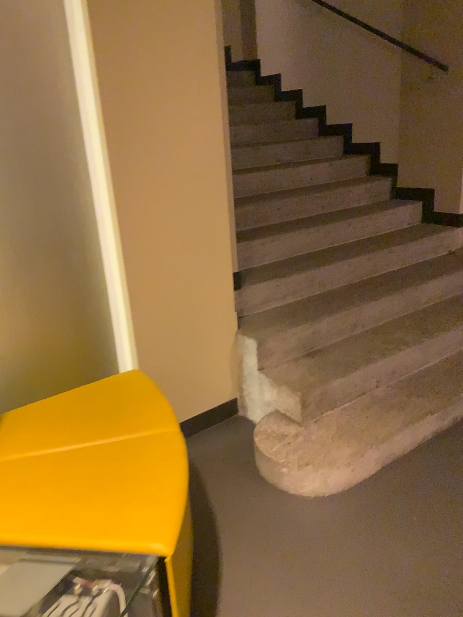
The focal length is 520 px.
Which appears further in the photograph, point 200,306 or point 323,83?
point 323,83

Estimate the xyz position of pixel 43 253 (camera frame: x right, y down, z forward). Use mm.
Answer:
(-744, -220, 2063)

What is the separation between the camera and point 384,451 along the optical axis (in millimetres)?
2183

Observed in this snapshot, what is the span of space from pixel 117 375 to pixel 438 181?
2.76 m

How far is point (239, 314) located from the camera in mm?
2679

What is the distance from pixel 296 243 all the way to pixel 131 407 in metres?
1.76

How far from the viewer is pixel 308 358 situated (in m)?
2.55

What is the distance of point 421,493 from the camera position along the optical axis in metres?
2.05

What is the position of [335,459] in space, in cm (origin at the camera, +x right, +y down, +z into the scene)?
(42, 60, 210)

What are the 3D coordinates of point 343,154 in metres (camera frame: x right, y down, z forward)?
(0.91, -1.26, 4.25)

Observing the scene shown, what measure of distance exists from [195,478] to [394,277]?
1813 mm

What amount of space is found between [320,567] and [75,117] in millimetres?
1860

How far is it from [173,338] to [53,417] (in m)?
0.72

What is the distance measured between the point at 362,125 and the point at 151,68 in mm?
2704

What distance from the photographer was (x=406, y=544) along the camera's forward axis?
1818 millimetres

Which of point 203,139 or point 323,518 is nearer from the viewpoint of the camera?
point 323,518

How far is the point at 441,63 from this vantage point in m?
3.47

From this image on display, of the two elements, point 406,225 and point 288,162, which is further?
point 288,162

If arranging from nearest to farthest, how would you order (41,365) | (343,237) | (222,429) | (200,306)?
(41,365) → (200,306) → (222,429) → (343,237)

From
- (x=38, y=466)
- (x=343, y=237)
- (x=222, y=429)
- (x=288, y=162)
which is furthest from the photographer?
(x=288, y=162)

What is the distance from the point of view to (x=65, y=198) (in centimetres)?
207

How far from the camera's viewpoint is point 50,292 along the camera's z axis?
2118 mm

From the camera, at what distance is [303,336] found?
103 inches
